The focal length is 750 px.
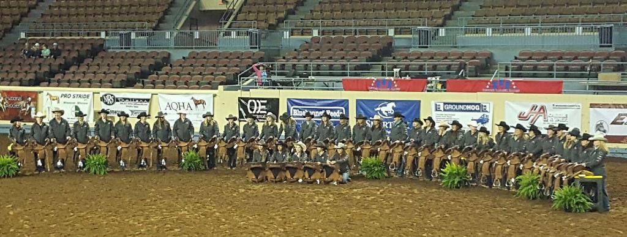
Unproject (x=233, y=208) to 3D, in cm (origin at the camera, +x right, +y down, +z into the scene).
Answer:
(-149, 168, 1408)

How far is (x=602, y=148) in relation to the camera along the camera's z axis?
45.3 feet

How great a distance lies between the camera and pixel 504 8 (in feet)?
96.7

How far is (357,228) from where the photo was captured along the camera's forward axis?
12.3 meters

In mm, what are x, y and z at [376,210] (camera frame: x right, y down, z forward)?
(1165, 1688, 13859)

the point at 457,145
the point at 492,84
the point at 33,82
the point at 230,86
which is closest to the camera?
the point at 457,145

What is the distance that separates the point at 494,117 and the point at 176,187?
9583mm

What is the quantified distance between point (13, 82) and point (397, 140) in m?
18.0

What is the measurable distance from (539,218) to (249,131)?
9.12 m

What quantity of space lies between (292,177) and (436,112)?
6.38m

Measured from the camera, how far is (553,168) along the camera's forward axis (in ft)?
47.6

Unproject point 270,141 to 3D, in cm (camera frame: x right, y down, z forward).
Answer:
(-110, 59, 1950)

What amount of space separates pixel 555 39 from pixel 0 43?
2556cm

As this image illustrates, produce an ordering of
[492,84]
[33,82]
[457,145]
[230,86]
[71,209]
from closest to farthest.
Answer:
[71,209] < [457,145] < [492,84] < [230,86] < [33,82]

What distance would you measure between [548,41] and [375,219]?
16320 millimetres

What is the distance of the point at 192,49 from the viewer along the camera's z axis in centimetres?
3238

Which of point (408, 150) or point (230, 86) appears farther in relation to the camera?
point (230, 86)

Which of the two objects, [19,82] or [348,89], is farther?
[19,82]

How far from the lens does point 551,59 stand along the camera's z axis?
2458 cm

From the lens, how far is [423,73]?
2508cm

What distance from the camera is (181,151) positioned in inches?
781

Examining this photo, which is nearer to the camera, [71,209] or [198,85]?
[71,209]

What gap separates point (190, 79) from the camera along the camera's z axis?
28.0 metres
